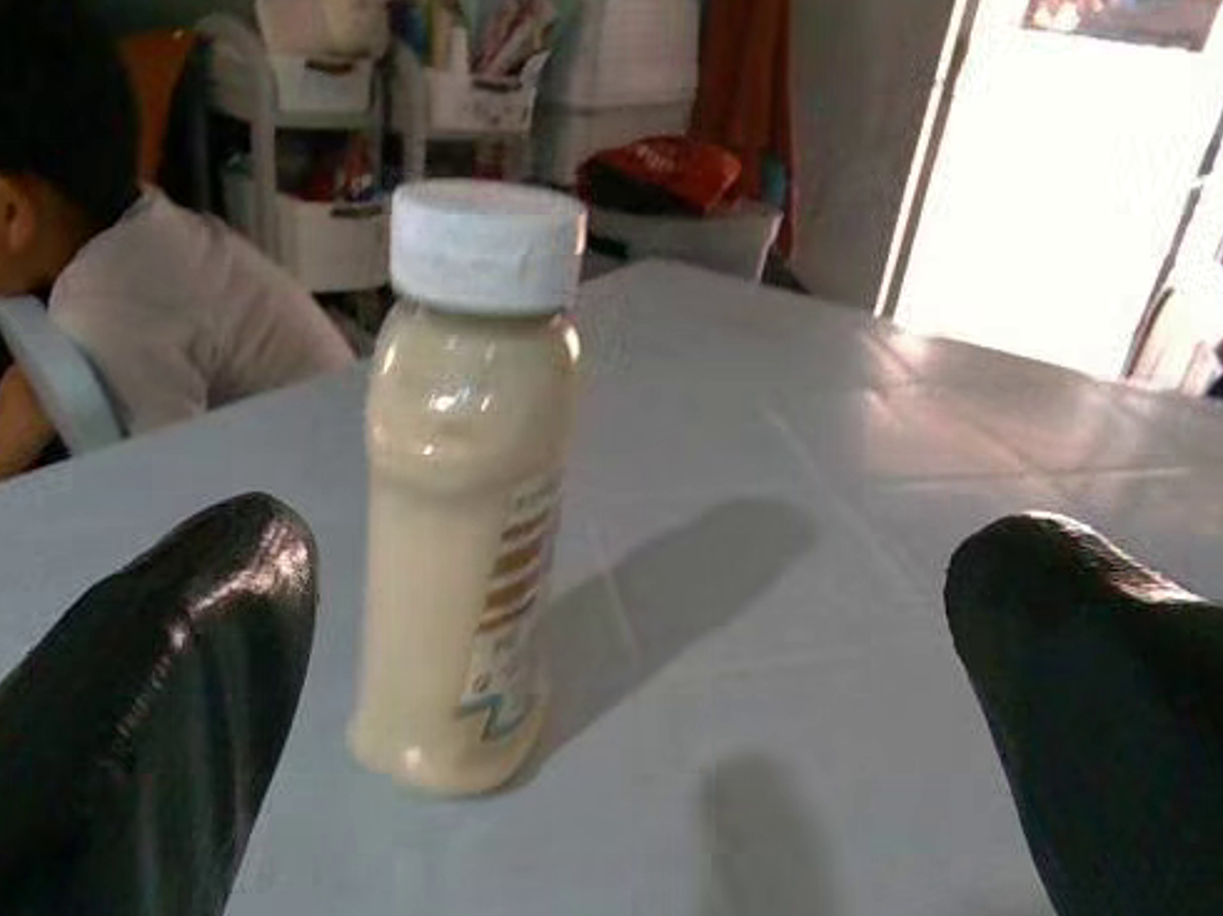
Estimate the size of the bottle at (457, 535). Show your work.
True size ≈ 13.9 cm
Edges: (431, 790), (494, 182)
Apparent size = √((494 - 431)² + (790 - 182)²) = 611 px
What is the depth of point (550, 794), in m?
0.249
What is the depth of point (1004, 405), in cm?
56.4
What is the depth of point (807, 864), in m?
0.237
